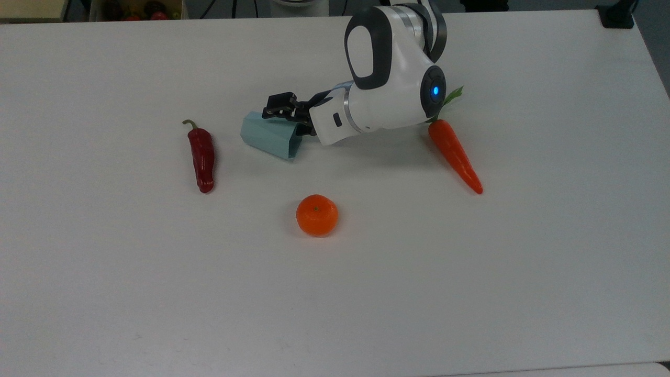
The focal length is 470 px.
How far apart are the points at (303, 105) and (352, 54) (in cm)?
16.6
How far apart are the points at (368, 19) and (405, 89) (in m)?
0.112
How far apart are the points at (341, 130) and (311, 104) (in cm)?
9.5
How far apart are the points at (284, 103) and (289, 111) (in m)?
0.045
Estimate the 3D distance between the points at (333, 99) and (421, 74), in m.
0.146
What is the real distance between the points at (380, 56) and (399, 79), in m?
0.041
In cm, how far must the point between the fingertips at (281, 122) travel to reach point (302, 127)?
4.3
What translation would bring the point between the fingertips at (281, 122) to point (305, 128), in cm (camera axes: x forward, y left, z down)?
0.7, -4.6, 1.0
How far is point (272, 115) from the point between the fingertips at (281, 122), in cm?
5.6
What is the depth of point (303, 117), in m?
0.827
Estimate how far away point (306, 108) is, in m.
0.798
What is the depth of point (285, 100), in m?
0.794
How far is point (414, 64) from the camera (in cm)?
64.4
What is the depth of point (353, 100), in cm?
71.4
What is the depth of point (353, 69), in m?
0.680
